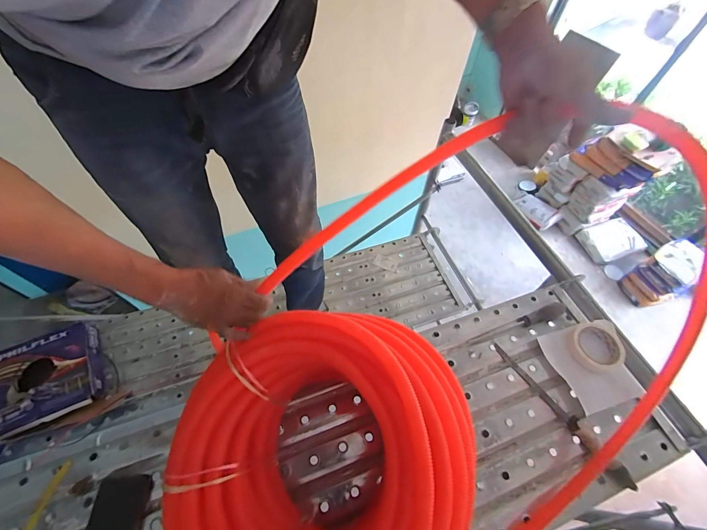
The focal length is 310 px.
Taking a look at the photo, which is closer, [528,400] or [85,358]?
[528,400]

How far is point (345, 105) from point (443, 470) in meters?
1.299

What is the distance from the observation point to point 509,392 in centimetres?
62.2

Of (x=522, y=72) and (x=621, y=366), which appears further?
(x=621, y=366)

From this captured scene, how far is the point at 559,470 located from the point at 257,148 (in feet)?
2.547

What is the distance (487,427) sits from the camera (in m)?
0.588

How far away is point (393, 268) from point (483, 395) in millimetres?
692

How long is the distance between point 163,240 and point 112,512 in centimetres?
44.7

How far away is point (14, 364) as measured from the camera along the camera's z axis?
0.918 metres

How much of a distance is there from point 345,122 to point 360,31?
31.5 cm

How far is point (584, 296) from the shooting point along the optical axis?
29.87 inches

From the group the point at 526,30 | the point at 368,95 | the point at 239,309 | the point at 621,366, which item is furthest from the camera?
the point at 368,95

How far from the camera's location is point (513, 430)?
58.5cm

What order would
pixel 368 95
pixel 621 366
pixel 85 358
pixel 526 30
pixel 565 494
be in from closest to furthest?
1. pixel 526 30
2. pixel 565 494
3. pixel 621 366
4. pixel 85 358
5. pixel 368 95

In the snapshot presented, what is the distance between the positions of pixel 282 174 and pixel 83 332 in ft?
3.124

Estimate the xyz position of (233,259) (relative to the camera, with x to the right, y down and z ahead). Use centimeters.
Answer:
(-31.4, -1.4, 82.5)

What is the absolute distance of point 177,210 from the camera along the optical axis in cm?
57.8

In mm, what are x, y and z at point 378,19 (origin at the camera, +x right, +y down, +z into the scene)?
(86, -870, 1110)

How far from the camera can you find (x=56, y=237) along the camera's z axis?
0.326 m

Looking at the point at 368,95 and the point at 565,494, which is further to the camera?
the point at 368,95

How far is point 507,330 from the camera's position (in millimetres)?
697

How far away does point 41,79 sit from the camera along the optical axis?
37.3 cm

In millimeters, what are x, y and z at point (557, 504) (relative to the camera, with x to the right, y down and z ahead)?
(346, 406, 534)
